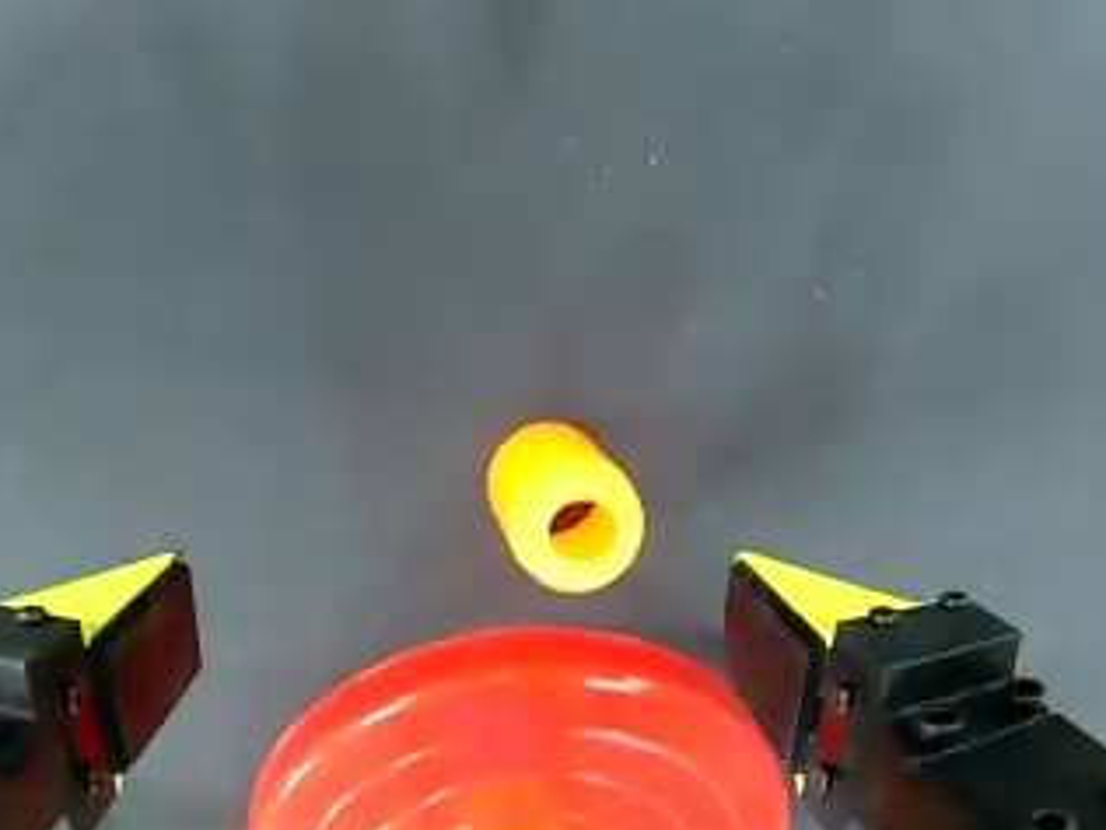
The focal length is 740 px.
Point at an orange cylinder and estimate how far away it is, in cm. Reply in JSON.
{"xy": [572, 516], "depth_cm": 15.4}
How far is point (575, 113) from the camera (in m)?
0.199
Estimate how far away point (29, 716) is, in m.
0.059
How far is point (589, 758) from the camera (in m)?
0.167
